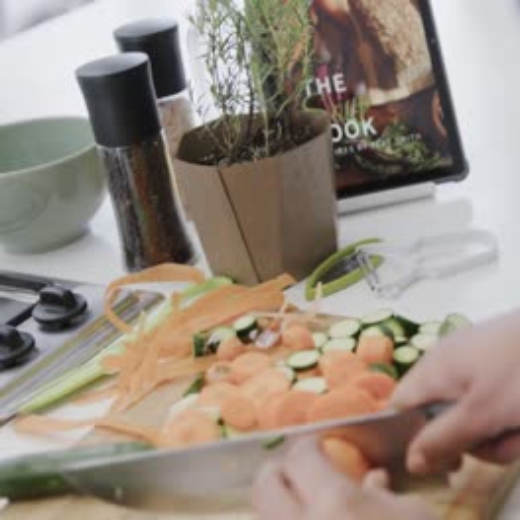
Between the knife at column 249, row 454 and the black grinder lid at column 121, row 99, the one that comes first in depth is the knife.
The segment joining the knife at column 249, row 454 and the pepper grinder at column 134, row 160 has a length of 35 centimetres.
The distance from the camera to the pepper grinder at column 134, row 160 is 150 centimetres.
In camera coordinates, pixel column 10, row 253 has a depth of 163 centimetres.
